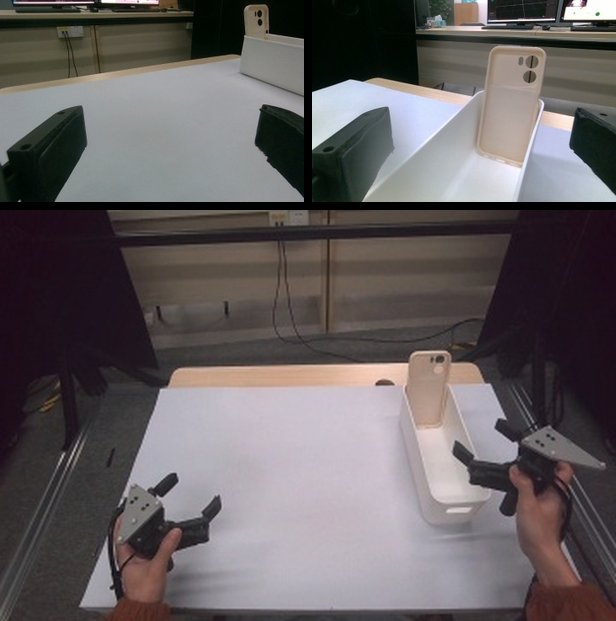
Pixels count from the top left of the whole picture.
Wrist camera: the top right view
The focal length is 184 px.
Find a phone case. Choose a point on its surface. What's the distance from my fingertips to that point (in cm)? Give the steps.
Where the fingertips would meet: at (478, 111), depth ≈ 11.2 cm
Phone case: at (513, 104), depth ≈ 27.4 cm
Forward = object depth - fingertip depth = 27.4 - 11.2 = 16.2 cm
Right of the fingertips ≈ 6.5 cm
Down from the fingertips ≈ 0.0 cm
Distance = sqrt(forward^2 + right^2 + down^2) = sqrt(16.2^2 + 6.5^2 + 0.0^2) = 17.5 cm
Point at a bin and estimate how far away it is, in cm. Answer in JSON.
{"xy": [454, 139], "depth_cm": 23.0}
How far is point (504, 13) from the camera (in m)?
1.65
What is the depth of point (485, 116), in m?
0.29
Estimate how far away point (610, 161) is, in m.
0.07
